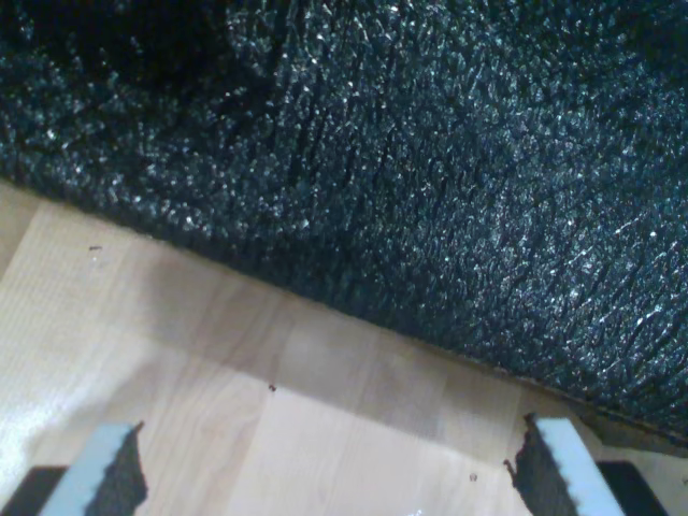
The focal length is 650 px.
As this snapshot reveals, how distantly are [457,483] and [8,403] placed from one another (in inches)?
8.25

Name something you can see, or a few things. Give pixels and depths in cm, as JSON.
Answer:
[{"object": "wooden table", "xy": [216, 376], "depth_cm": 30.2}]

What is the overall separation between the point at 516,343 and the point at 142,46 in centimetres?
17.4

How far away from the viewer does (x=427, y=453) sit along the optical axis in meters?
0.326

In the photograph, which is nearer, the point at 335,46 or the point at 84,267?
the point at 335,46

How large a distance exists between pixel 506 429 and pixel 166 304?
18.3 centimetres

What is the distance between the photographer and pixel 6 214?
28.7 cm

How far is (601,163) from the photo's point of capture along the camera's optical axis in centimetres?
27.7

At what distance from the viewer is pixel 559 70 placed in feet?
0.923

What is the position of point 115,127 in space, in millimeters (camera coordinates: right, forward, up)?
(-78, 223, 46)

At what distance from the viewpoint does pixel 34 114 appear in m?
0.217

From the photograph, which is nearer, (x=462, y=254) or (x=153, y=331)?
(x=462, y=254)

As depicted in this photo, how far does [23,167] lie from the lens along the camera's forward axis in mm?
214

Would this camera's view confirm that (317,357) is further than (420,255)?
Yes

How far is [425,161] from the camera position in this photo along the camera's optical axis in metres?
0.251

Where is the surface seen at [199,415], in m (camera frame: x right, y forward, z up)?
(-0.066, 0.297, -0.069)

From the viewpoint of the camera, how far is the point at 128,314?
29.5 centimetres

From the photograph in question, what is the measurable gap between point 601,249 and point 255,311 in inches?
6.15
